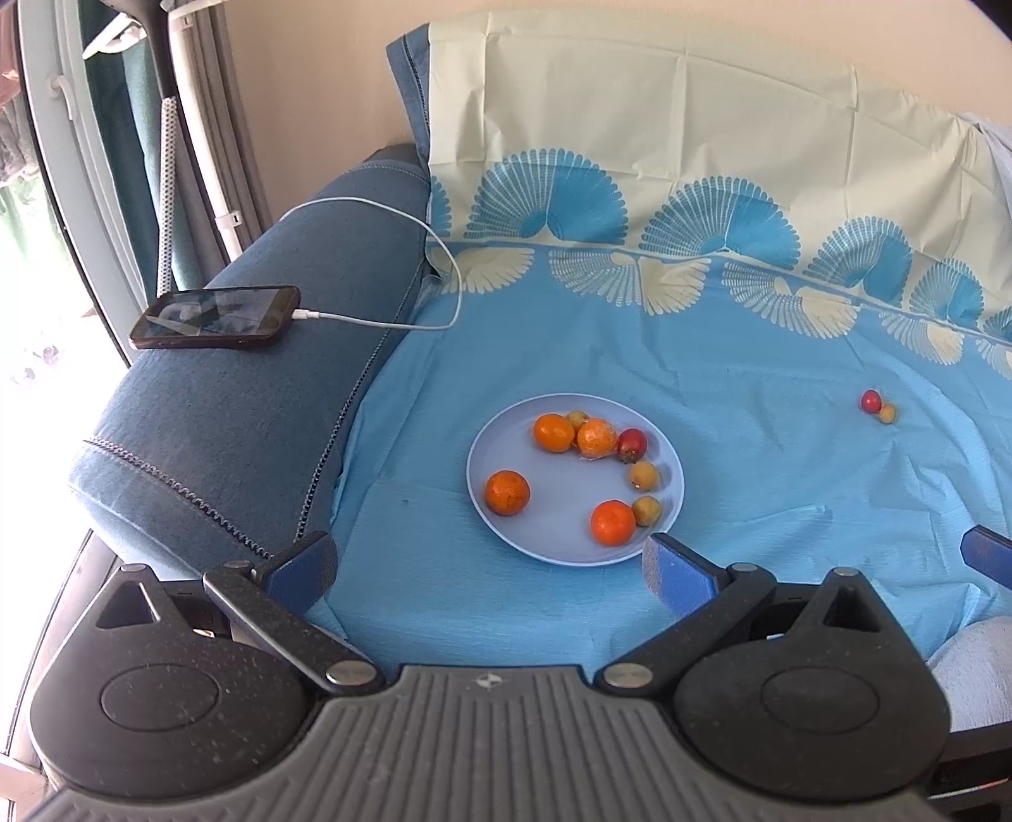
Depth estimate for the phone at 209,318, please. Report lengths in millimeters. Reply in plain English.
About 353 mm.

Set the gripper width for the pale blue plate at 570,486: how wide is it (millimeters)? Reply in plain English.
199 mm or so.

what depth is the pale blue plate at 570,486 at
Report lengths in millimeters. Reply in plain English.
The pale blue plate at 570,486 sits about 430 mm away.

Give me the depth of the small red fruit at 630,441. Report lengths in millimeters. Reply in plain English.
That's 443 mm.

